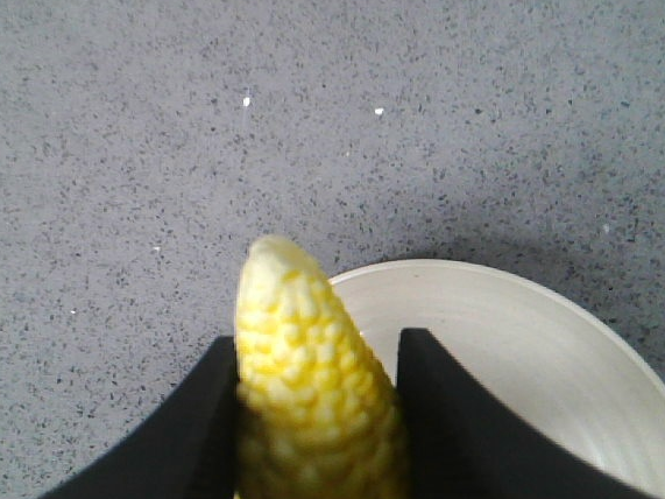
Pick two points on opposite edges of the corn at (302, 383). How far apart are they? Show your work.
True size ≈ 2.8 cm
Edge pixels: (238, 384), (389, 382)
Size in the image = √((389 − 238)² + (384 − 382)²) = 151 px
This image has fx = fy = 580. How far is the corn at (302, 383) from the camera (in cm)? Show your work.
Distance = focal length × true size ÷ size in the image = 580 × 2.8 ÷ 151 = 10.8 cm
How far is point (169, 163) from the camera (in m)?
0.32
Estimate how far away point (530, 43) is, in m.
0.29
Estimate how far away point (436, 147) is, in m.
0.28
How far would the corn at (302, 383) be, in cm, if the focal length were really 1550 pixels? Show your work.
Distance = focal length × true size ÷ size in the image = 1550 × 2.8 ÷ 151 = 28.7 cm
